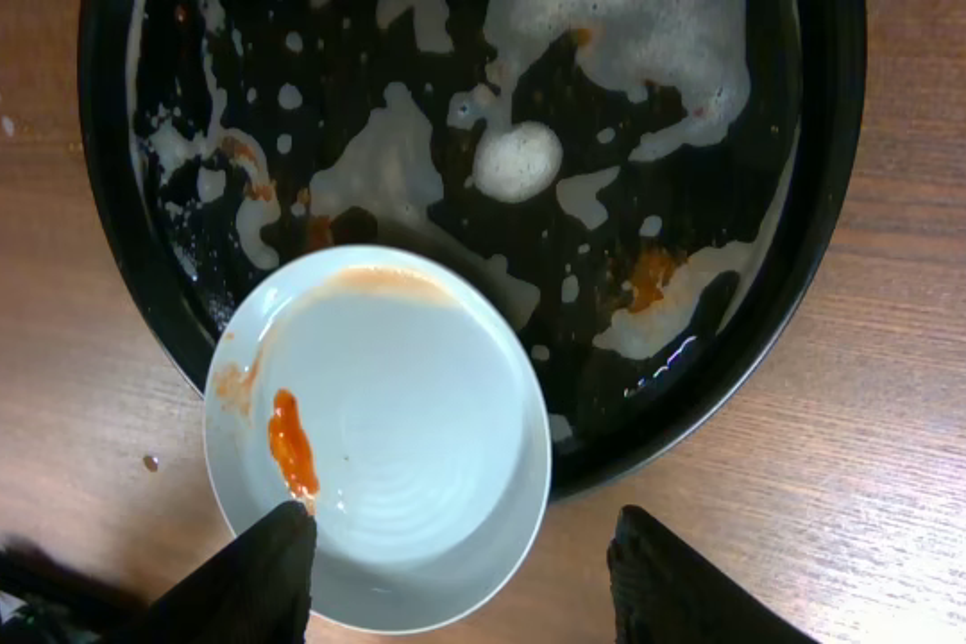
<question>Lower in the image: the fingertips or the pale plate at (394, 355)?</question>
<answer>The fingertips.</answer>
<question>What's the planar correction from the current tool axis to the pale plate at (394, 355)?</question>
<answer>33 mm to the left, 64 mm down.</answer>
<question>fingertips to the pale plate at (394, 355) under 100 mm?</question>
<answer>No.</answer>
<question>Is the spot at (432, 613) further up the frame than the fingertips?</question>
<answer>No.</answer>
